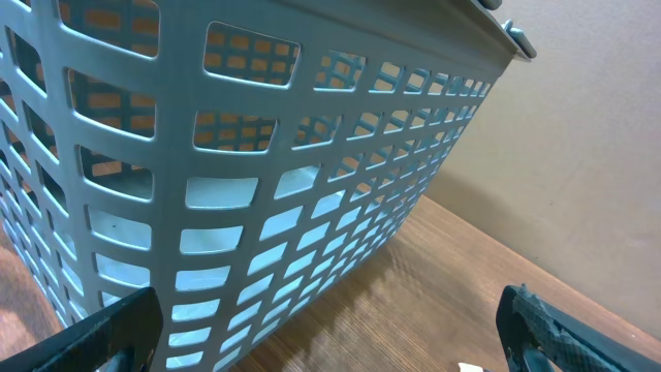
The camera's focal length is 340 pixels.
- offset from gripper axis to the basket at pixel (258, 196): Left: 2.7 cm / up: 1.3 cm
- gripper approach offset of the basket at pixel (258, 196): 4.1 cm
